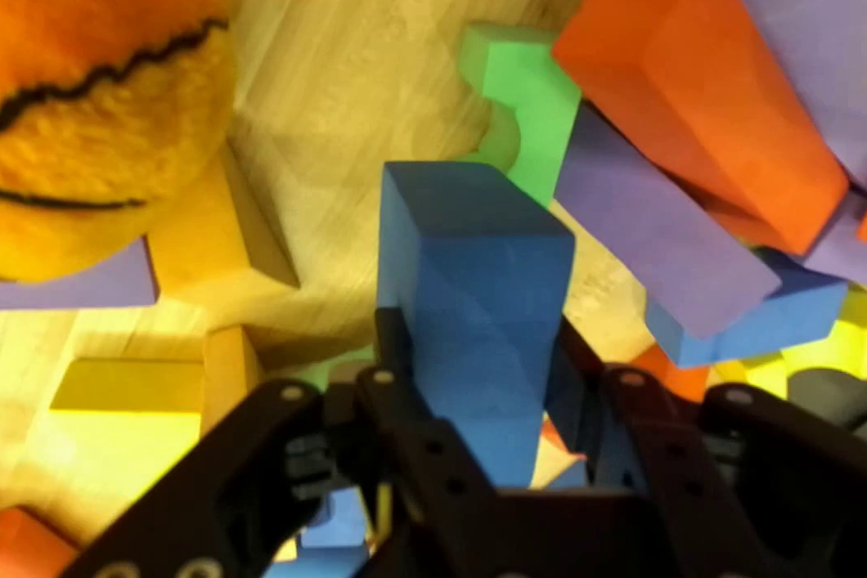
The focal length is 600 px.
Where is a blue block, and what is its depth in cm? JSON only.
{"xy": [494, 293], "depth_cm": 13.5}
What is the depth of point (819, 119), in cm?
22.1
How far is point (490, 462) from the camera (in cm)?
15.5
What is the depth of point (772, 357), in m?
0.299
